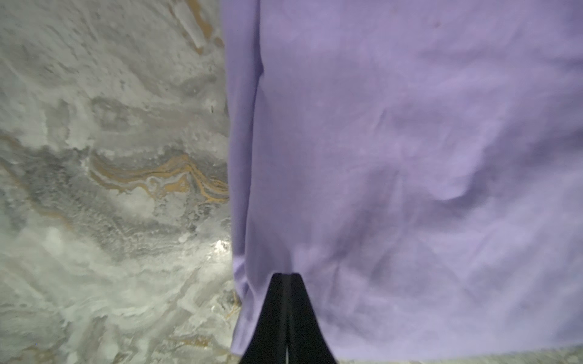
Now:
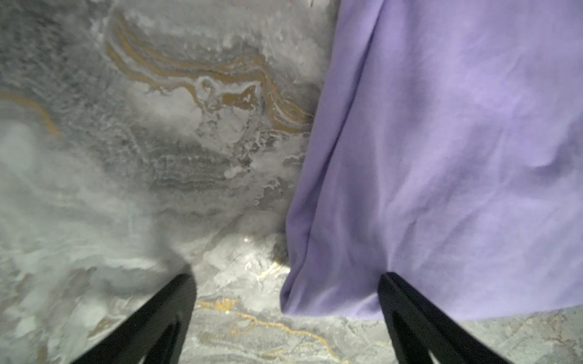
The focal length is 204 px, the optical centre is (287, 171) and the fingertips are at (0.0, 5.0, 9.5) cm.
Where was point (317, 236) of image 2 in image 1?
[252, 284]
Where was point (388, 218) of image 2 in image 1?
[313, 264]
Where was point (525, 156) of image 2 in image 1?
[431, 191]
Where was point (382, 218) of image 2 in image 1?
[306, 264]
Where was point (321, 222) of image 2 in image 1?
[253, 271]
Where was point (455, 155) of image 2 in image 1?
[358, 200]
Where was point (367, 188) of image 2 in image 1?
[281, 240]
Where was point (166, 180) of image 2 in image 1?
[140, 250]
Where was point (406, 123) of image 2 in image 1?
[296, 186]
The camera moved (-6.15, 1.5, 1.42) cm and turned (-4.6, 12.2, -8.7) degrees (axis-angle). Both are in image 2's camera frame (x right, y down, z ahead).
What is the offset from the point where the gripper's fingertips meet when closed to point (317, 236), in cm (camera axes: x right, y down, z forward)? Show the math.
Same point in image 1: (252, 284)
Lens distortion: small
With the camera's turn undone = (252, 284) rotated by (4.6, -12.2, 8.7) degrees = (191, 260)
Shift in x = 191 - 317 = -126 px
Pixels from centre = 191 - 287 = -96 px
Depth = (focal length * move right - pixels from centre * move ahead) / shift = (204 * (-6.15) - (-96) * 1.42) / (-126) = (-1254.6 - (-136.32)) / (-126) = -1118.28 / (-126) = 8.9 cm
Right of the camera ~ 1.3 cm
Down from the camera ~ 2.6 cm
Offset = (right, down, depth) - fingertips = (1.3, 2.6, 8.9) - (0.0, 5.0, 9.5) = (1.3, -2.4, -0.6) cm
Between the fingers? no
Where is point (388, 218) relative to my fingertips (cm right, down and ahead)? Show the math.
Same point in image 1: (313, 264)
Lens distortion: small
With the camera's turn undone = (313, 264) rotated by (4.6, -12.2, 8.7) degrees = (257, 245)
Shift in x = 257 - 388 = -131 px
Pixels from centre = 257 - 287 = -30 px
Depth = (focal length * move right - pixels from centre * move ahead) / shift = (204 * (-6.15) - (-30) * 1.42) / (-131) = (-1254.6 - (-42.6)) / (-131) = -1212 / (-131) = 9.3 cm
Right of the camera = (x - centre x) * depth / focal length = (388 - 287) * 9.3 / 204 = 4.6 cm
Down from the camera = (y - centre y) * depth / focal length = (218 - 171) * 9.3 / 204 = 2.1 cm
Offset = (right, down, depth) - fingertips = (4.6, 2.1, 9.3) - (0.0, 5.0, 9.5) = (4.6, -2.9, -0.2) cm
Between the fingers? no
